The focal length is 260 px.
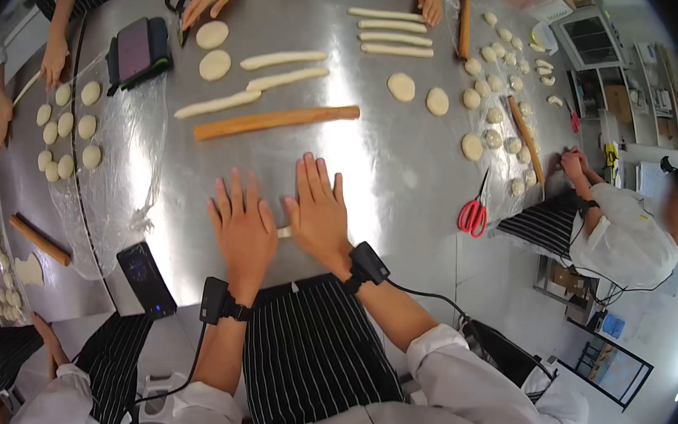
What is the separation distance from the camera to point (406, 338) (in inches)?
15.27

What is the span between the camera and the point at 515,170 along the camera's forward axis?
61.6cm

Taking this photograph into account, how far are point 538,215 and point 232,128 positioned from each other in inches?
41.19

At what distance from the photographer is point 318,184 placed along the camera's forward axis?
0.458m

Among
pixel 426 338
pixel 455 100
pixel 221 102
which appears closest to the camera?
pixel 426 338

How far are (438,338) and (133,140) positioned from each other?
63.8cm

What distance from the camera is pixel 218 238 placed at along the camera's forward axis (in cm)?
40.5

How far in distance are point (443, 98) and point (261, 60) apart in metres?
0.399

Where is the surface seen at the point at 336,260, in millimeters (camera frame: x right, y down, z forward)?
(-3, 83, 430)

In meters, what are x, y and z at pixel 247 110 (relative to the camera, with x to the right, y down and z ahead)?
(-0.172, -0.195, 0.439)

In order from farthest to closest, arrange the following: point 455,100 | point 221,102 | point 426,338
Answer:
point 455,100, point 221,102, point 426,338

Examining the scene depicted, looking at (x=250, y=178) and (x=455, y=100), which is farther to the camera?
(x=455, y=100)

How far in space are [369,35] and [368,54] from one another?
47mm

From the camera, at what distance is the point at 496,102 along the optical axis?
1.866 ft

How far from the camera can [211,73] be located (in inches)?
15.02

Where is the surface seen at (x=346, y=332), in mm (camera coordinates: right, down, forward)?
(23, 324, 637)

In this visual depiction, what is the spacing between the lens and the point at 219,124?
1.314ft

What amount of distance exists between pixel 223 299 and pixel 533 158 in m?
0.909

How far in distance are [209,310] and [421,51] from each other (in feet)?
2.180

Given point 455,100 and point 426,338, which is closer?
point 426,338

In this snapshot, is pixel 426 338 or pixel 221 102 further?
pixel 221 102

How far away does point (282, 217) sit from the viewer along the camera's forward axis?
18.01 inches

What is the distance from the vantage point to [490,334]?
4.898 feet
